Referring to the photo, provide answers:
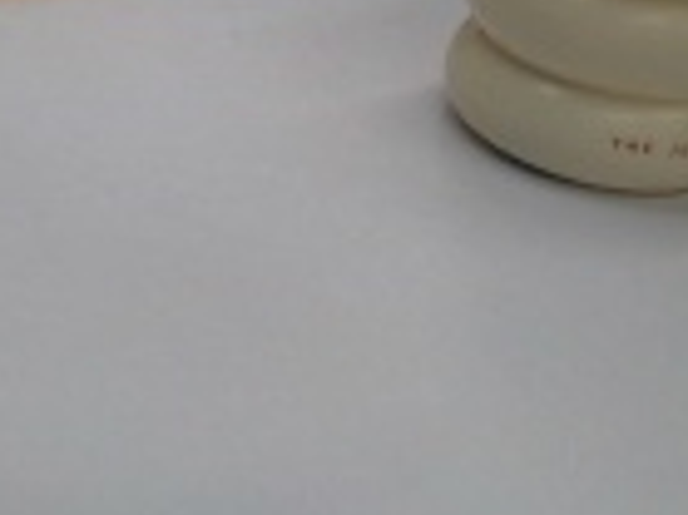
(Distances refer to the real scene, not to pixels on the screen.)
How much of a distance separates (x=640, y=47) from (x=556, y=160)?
44 mm

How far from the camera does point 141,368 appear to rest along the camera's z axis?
252 mm

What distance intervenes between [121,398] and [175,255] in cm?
5.9

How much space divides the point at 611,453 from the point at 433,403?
0.129 feet

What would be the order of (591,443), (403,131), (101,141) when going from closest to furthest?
(591,443) < (101,141) < (403,131)

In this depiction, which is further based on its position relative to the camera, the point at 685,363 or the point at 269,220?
the point at 269,220

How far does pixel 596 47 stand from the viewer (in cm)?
33.1

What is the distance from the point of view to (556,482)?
248 millimetres

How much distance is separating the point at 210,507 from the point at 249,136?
16.0 centimetres

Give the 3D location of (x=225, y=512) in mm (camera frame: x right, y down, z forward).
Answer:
(-25, 51, 222)

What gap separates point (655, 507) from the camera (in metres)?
0.249

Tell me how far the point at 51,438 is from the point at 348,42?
0.810ft

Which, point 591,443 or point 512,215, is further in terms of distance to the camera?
point 512,215

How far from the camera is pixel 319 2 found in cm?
46.1

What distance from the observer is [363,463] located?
242 millimetres

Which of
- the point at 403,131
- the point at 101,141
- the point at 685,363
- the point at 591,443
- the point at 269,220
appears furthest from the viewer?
the point at 403,131

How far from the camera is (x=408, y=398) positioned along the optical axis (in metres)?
0.262

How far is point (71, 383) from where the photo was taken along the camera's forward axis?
9.55 inches

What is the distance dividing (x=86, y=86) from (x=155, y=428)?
167 mm

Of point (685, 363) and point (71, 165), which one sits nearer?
point (685, 363)

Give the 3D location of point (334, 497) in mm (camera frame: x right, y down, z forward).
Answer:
(-3, 49, 232)

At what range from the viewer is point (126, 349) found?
256 millimetres

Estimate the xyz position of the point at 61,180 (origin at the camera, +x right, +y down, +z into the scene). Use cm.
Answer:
(-8.4, -2.3, 31.2)
